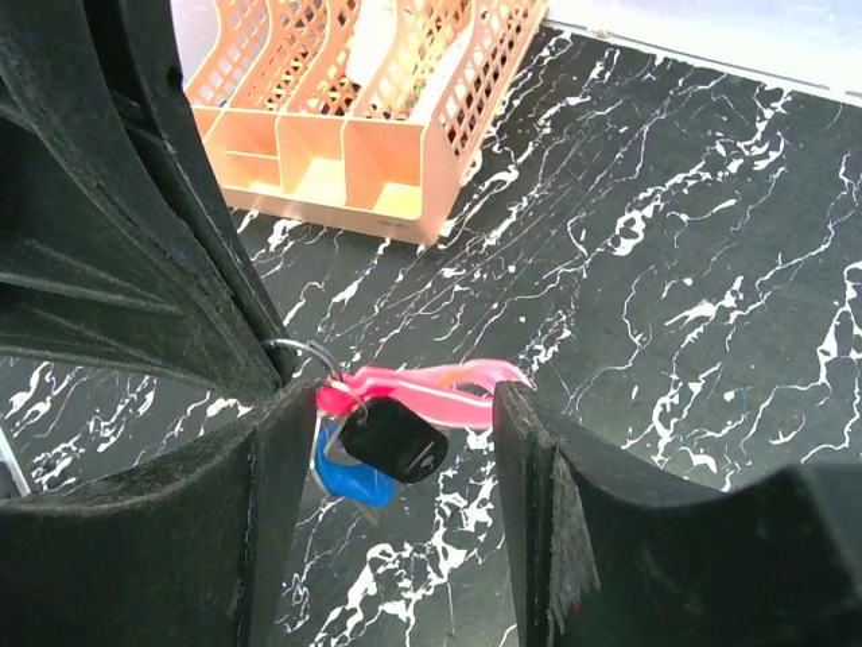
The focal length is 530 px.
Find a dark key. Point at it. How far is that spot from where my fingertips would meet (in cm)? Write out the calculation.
Where the fingertips would meet: pixel (403, 388), depth ≈ 14.9 cm
Dark key: pixel (393, 441), depth ≈ 15.6 cm
Ahead = object depth - fingertip depth = 15.6 - 14.9 = 0.7 cm
Right of the fingertips ≈ -0.3 cm
Down from the fingertips ≈ 1.7 cm
Total distance = √(ahead² + right² + down²) = √(0.7² + (-0.3)² + 1.7²) = 1.9 cm
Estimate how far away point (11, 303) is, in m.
0.127
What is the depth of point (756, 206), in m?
0.400
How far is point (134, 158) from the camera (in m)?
0.102
